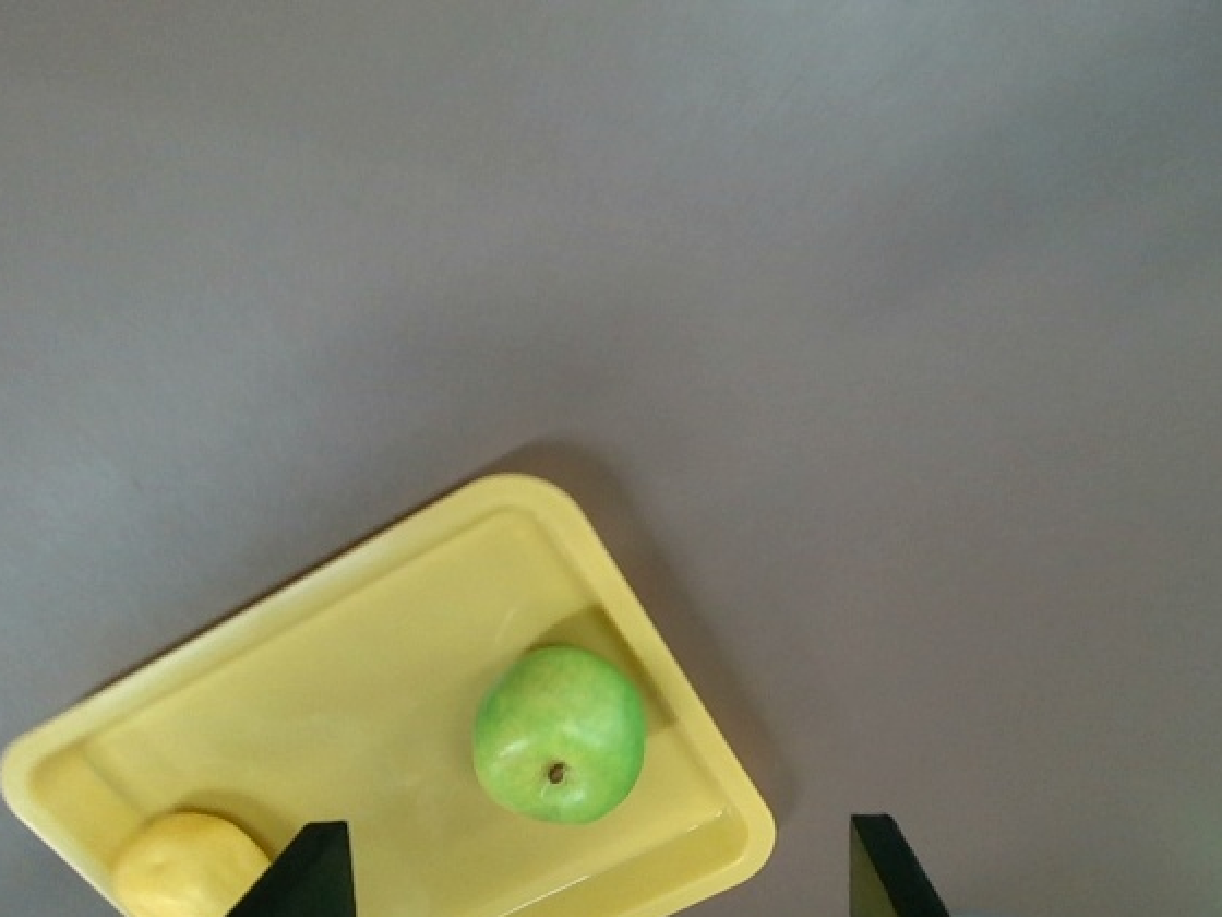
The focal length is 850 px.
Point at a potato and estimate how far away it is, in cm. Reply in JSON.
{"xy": [186, 867], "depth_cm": 42.2}
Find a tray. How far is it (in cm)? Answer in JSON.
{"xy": [348, 677], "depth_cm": 43.2}
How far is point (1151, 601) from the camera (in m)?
0.437
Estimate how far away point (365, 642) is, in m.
0.425
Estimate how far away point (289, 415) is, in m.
0.387
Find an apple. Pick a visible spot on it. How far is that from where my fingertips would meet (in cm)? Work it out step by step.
Where the fingertips would meet: at (601, 835), depth ≈ 16.4 cm
Apple: at (561, 732), depth ≈ 37.0 cm
Forward = object depth - fingertip depth = 37.0 - 16.4 = 20.6 cm
Right of the fingertips ≈ -3.1 cm
Down from the fingertips ≈ 3.0 cm
Total distance = √(forward² + right² + down²) = √(20.6² + (-3.1)² + 3.0²) = 21.0 cm
